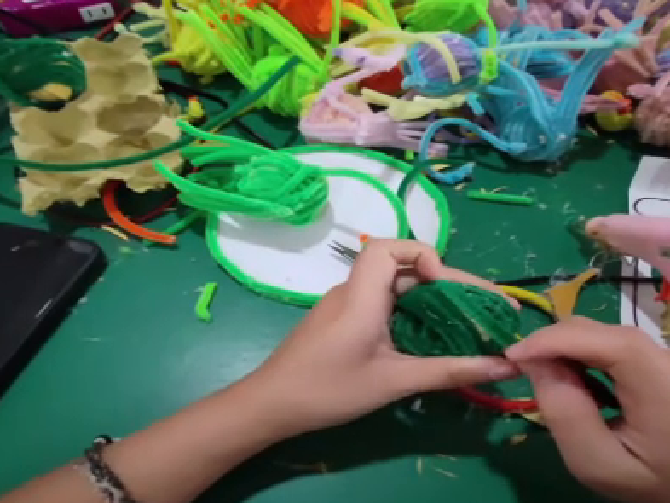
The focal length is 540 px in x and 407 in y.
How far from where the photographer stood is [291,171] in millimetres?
306

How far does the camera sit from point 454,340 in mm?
201

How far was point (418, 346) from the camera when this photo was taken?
0.210 metres

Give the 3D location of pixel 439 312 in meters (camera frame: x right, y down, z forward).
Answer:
(0.040, 0.031, 0.201)

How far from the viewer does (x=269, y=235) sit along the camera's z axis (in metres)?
0.339

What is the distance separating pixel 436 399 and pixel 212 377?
118 mm

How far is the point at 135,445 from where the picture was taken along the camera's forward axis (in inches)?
8.09

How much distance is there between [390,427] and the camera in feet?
0.869

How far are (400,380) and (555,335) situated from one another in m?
0.066

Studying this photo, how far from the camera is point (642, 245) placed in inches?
11.55

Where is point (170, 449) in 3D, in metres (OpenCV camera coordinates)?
(-0.063, 0.101, 0.203)

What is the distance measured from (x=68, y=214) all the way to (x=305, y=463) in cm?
25.6

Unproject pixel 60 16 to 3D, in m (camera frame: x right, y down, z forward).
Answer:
(-0.236, -0.268, 0.492)

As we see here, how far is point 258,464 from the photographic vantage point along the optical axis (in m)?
0.251

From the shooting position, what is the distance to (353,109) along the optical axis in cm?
36.7
